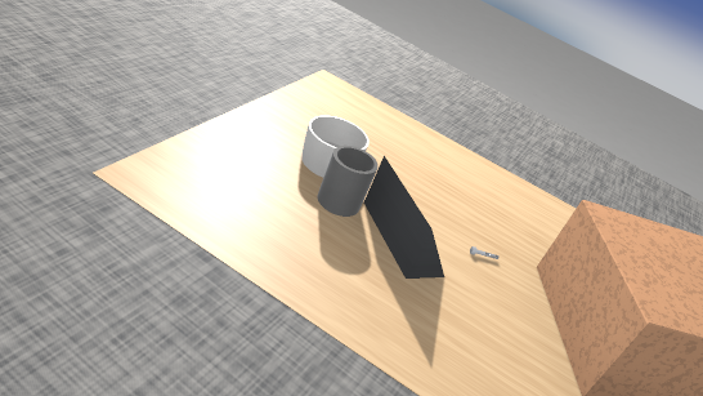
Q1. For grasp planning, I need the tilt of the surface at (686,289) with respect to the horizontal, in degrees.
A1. ~0°

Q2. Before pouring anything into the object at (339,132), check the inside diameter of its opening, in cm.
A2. ~4.4 cm

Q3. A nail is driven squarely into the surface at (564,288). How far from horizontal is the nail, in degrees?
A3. ~0°

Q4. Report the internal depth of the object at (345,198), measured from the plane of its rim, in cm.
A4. ~3.4 cm

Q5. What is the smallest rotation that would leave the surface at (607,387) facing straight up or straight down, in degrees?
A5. ~90°

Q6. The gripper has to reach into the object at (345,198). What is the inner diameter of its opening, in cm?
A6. ~2.7 cm

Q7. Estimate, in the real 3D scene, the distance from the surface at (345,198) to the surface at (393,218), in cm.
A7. ~3.5 cm

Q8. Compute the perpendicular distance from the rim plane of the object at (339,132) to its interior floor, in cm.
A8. ~2.2 cm

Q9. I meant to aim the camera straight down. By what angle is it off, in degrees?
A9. ~56°

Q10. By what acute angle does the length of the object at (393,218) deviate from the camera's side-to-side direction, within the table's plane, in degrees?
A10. ~69°

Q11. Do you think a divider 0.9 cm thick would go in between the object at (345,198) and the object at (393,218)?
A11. no

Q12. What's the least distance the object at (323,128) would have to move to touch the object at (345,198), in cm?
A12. ~0.7 cm

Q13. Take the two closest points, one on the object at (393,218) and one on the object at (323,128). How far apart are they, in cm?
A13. ~2.4 cm

